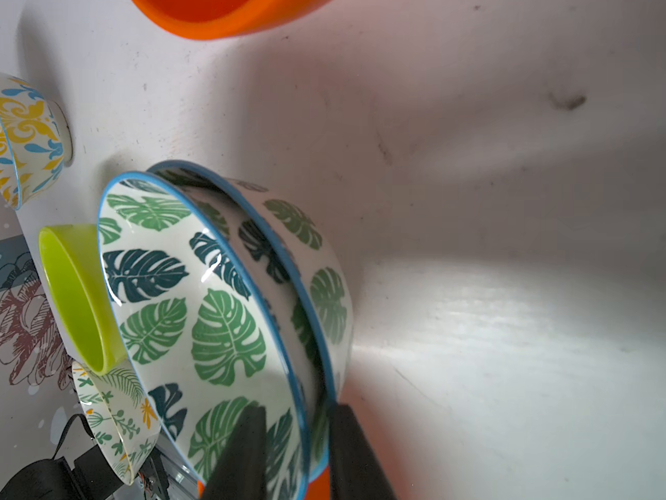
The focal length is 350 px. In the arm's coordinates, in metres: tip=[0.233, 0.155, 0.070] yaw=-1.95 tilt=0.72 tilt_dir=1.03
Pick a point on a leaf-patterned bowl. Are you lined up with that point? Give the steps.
Leaf-patterned bowl: at (198, 331)
Spot straight below the gripper: (400, 316)
Error right in the picture ≈ -0.084 m
Error up in the picture ≈ -0.025 m
Picture right, in the arm's axes = (cos(yaw), sin(yaw)) = (cos(-1.95), sin(-1.95)) = (-0.370, -0.929)
Picture up, in the arm's axes = (-sin(yaw), cos(yaw)) = (0.929, -0.370)
Move = error right × picture right + error up × picture up = -0.084 × (-0.370, -0.929) + (-0.025) × (0.929, -0.370) = (0.008, 0.087) m
Goal = tip + move = (0.233, 0.155) + (0.008, 0.087) = (0.241, 0.242) m
Length of the move = √(0.008² + 0.087²) = 0.087 m
Lined up (within 0.02 m)? 0.087 ≥ 0.02, so no
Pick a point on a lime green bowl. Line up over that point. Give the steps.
Lime green bowl: at (68, 243)
Spot straight below the gripper: (400, 316)
Error right in the picture ≈ -0.206 m
Error up in the picture ≈ -0.011 m (measured parallel to the ground, though from here the point appears above the landing spot)
Picture right, in the arm's axes = (cos(yaw), sin(yaw)) = (cos(-1.95), sin(-1.95)) = (-0.370, -0.929)
Picture up, in the arm's axes = (-sin(yaw), cos(yaw)) = (0.929, -0.370)
Move = error right × picture right + error up × picture up = -0.206 × (-0.370, -0.929) + (-0.011) × (0.929, -0.370) = (0.066, 0.195) m
Goal = tip + move = (0.233, 0.155) + (0.066, 0.195) = (0.299, 0.350) m
Length of the move = √(0.066² + 0.195²) = 0.206 m
Lined up to begin with (within 0.02 m)? 0.206 ≥ 0.02, so no
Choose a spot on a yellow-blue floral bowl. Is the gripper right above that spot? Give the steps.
Yellow-blue floral bowl: at (20, 122)
Spot straight below the gripper: (400, 316)
Error right in the picture ≈ -0.308 m
Error up in the picture ≈ 0.054 m
Picture right, in the arm's axes = (cos(yaw), sin(yaw)) = (cos(-1.95), sin(-1.95)) = (-0.370, -0.929)
Picture up, in the arm's axes = (-sin(yaw), cos(yaw)) = (0.929, -0.370)
Move = error right × picture right + error up × picture up = -0.308 × (-0.370, -0.929) + 0.054 × (0.929, -0.370) = (0.164, 0.266) m
Goal = tip + move = (0.233, 0.155) + (0.164, 0.266) = (0.397, 0.421) m
Length of the move = √(0.164² + 0.266²) = 0.312 m
Lined up (within 0.02 m)? 0.312 ≥ 0.02, so no
